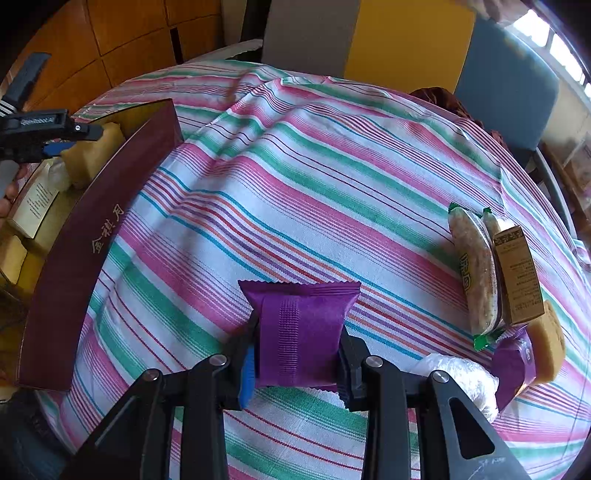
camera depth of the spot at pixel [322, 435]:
95 mm
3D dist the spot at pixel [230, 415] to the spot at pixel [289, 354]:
56 mm
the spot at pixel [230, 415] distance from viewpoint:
96 mm
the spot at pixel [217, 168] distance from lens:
175 mm
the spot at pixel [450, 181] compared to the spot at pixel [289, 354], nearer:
The spot at pixel [289, 354]
